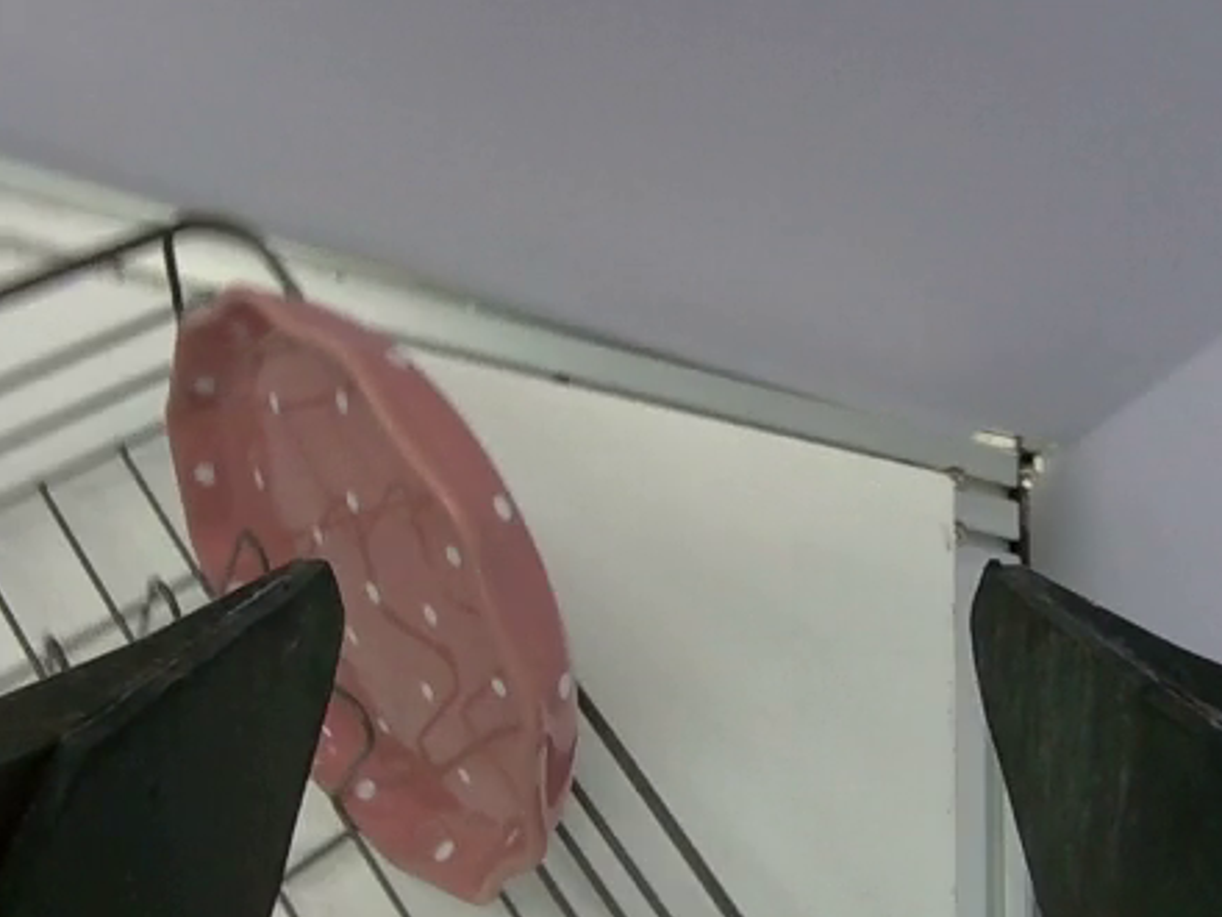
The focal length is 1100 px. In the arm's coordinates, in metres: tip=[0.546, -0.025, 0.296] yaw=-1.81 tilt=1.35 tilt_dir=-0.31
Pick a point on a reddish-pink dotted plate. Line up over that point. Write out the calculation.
Reddish-pink dotted plate: pixel (367, 607)
Going straight down, the gripper lands at: (482, 794)
Offset right in the picture ≈ -0.037 m
Offset up in the picture ≈ 0.055 m
Picture right, in the arm's axes = (cos(yaw), sin(yaw)) = (cos(-1.81), sin(-1.81)) = (-0.237, -0.972)
Picture up, in the arm's axes = (-sin(yaw), cos(yaw)) = (0.972, -0.237)
Move = offset right × picture right + offset up × picture up = -0.037 × (-0.237, -0.972) + 0.055 × (0.972, -0.237) = (0.062, 0.023) m
New position = tip + move = (0.546, -0.025) + (0.062, 0.023) = (0.608, -0.002) m
Distance to move = √(0.062² + 0.023²) = 0.066 m
Lined up to begin with (within 0.02 m)? 0.066 ≥ 0.02, so no
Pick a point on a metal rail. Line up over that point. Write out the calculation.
Metal rail: pixel (992, 468)
Going straight down, the gripper lands at: (482, 794)
Offset right in the picture ≈ 0.261 m
Offset up in the picture ≈ 0.191 m
Picture right, in the arm's axes = (cos(yaw), sin(yaw)) = (cos(-1.81), sin(-1.81)) = (-0.237, -0.972)
Picture up, in the arm's axes = (-sin(yaw), cos(yaw)) = (0.972, -0.237)
Move = offset right × picture right + offset up × picture up = 0.261 × (-0.237, -0.972) + 0.191 × (0.972, -0.237) = (0.124, -0.299) m
New position = tip + move = (0.546, -0.025) + (0.124, -0.299) = (0.670, -0.324) m
Distance to move = √(0.124² + (-0.299)²) = 0.324 m
Lined up to begin with (within 0.02 m)? 0.324 ≥ 0.02, so no
